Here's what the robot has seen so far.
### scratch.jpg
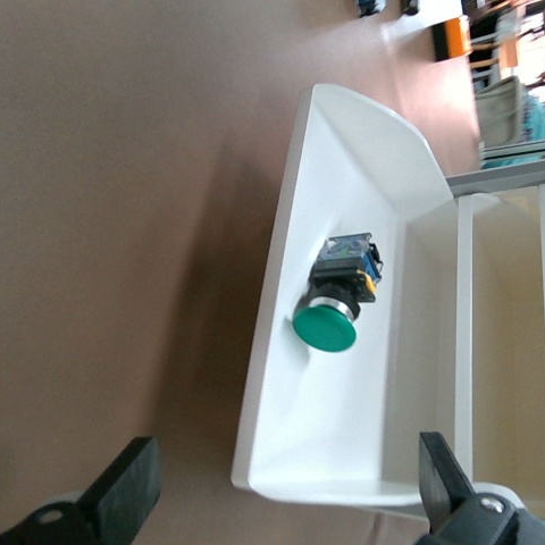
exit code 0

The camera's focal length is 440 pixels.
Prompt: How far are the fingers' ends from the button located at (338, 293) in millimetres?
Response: about 115 millimeters

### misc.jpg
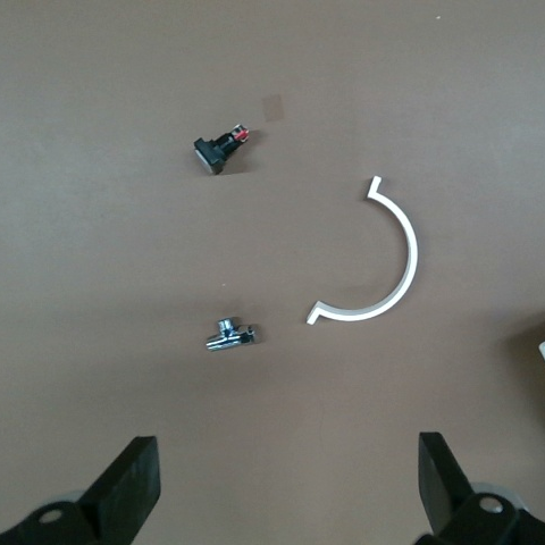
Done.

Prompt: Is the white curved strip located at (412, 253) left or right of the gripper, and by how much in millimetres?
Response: 122 millimeters to the right

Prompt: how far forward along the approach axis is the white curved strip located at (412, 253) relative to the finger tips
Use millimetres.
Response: about 371 millimeters

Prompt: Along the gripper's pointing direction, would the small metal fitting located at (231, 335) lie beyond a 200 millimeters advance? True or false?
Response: true

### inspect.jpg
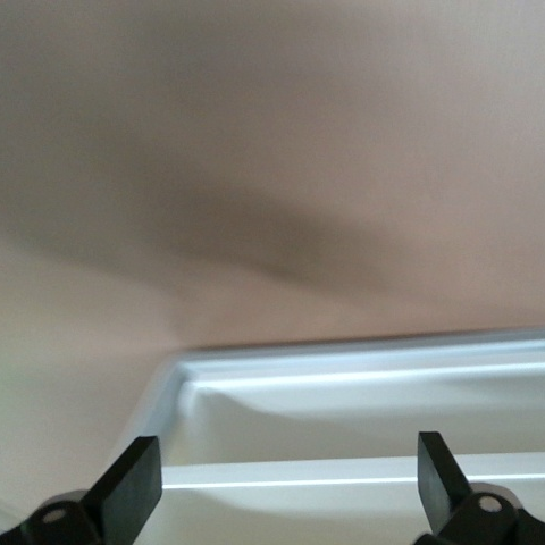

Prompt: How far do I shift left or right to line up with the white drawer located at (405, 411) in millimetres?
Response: 64 millimeters to the right

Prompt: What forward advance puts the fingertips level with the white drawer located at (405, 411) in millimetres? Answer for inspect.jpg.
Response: about 106 millimeters

